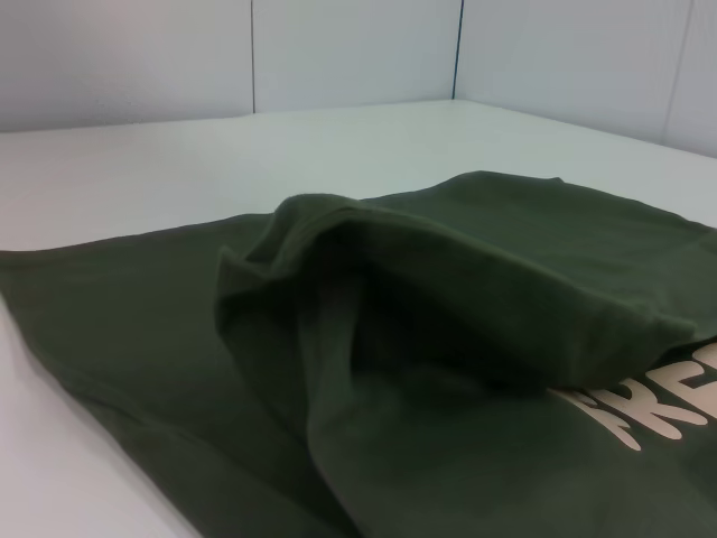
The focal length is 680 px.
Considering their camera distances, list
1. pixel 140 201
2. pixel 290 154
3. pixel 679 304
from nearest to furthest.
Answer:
1. pixel 679 304
2. pixel 140 201
3. pixel 290 154

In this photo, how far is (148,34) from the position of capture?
865 mm

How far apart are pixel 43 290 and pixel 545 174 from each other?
0.518 metres

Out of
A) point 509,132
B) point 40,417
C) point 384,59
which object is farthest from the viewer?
point 384,59

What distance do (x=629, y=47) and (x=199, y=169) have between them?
0.603 m

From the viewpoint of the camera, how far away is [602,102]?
0.970 metres

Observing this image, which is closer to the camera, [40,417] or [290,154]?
[40,417]

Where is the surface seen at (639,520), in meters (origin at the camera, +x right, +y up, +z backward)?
(0.106, -0.091, -0.254)

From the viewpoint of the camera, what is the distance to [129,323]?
38.7 centimetres

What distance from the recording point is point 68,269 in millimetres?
455

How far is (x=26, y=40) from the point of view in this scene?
79.6cm

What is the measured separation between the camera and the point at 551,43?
3.334ft

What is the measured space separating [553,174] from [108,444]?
579mm

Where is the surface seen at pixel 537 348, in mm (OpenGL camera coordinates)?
(88, -35, -324)

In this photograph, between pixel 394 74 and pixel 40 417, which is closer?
pixel 40 417

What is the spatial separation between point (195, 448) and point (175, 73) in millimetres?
722

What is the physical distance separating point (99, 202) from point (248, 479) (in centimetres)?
39.3

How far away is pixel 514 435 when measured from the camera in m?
0.293

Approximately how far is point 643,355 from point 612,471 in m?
0.088

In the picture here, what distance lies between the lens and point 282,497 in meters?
0.259

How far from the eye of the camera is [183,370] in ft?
1.124

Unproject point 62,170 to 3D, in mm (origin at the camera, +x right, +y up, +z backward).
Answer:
(-282, 101, -673)

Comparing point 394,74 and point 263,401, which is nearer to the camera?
point 263,401
